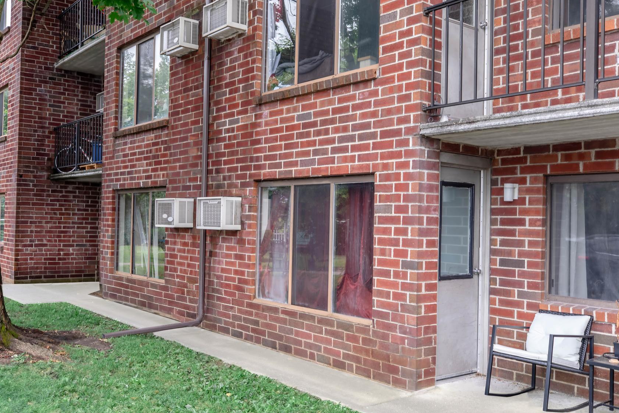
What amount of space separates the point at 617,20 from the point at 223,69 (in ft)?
15.7

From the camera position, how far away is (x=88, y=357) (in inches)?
244

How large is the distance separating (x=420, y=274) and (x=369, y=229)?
85cm

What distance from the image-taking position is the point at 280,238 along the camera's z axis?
23.6 ft

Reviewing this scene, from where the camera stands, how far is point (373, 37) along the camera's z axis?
243 inches

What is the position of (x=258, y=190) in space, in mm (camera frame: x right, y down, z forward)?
(-651, -203, 7501)

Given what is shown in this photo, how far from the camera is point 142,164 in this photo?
9917 mm

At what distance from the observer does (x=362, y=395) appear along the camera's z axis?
529 cm

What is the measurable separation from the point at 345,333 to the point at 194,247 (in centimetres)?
322

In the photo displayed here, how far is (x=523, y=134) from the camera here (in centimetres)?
509

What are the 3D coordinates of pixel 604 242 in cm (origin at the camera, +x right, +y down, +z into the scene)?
(259, 32, 536)

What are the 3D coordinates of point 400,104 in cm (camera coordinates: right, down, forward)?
(86, -96, 567)

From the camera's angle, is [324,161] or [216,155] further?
[216,155]

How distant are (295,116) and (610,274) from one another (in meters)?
3.58

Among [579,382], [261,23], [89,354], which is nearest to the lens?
[579,382]

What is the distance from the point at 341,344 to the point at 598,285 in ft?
8.05

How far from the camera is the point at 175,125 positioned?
9.05 metres

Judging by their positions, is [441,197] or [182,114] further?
[182,114]

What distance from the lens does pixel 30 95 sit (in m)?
13.2

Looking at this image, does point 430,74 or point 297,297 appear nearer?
point 430,74

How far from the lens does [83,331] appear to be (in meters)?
7.59

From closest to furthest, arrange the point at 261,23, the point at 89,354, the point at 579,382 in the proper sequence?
the point at 579,382 → the point at 89,354 → the point at 261,23

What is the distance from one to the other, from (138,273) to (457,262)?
6200 millimetres
